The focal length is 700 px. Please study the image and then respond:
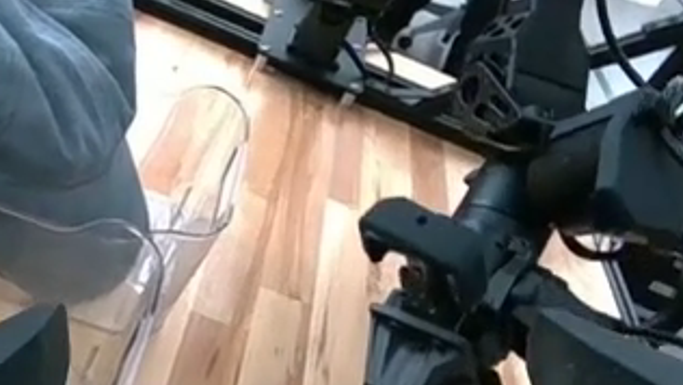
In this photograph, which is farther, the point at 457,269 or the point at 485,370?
the point at 485,370

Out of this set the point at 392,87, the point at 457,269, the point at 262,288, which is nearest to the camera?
the point at 457,269

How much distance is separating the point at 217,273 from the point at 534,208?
0.237 meters

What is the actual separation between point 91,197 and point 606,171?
0.940 ft

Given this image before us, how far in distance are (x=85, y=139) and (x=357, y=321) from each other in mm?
264

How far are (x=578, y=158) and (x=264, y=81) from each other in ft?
1.541

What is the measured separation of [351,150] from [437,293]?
40.0 cm

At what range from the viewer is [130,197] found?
18.63 inches

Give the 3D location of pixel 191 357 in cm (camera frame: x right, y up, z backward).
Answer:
(-10.0, -11.0, -45.3)

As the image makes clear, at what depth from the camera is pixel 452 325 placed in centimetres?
38.4

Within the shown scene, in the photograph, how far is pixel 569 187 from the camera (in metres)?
0.391

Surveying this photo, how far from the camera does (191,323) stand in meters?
0.474

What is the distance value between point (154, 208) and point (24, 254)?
0.165 metres

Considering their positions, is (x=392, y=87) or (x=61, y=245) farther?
(x=392, y=87)

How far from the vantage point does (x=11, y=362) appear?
3.13 inches

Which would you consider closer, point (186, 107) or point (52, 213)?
point (52, 213)

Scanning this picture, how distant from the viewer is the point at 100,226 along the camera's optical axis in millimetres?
366

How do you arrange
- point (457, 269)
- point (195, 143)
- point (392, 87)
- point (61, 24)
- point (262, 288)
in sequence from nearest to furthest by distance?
point (457, 269)
point (61, 24)
point (262, 288)
point (195, 143)
point (392, 87)

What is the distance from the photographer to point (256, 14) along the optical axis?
2.860 ft

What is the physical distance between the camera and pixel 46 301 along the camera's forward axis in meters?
0.433

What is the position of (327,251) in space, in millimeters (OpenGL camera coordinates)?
(-14, -51, -606)

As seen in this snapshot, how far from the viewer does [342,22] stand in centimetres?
80.3

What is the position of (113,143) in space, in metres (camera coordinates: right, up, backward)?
(-0.141, 0.030, -0.418)
